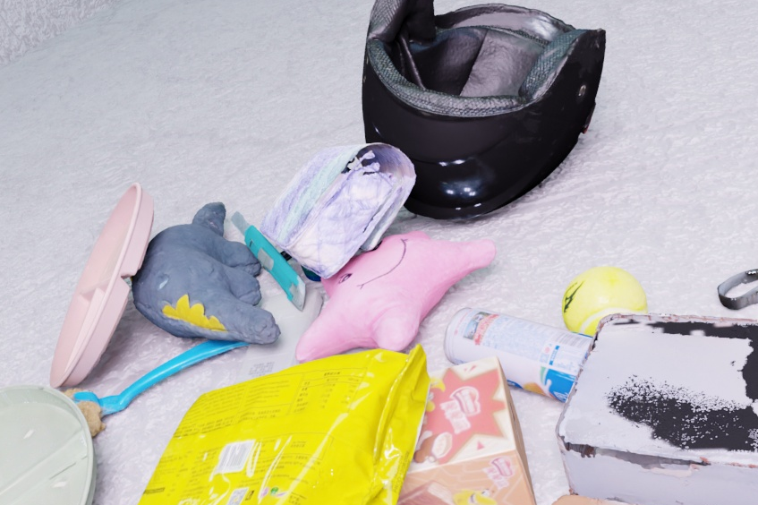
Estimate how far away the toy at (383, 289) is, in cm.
75.8
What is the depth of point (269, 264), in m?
0.858
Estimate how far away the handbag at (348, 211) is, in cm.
80.8
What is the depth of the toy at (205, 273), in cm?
87.3
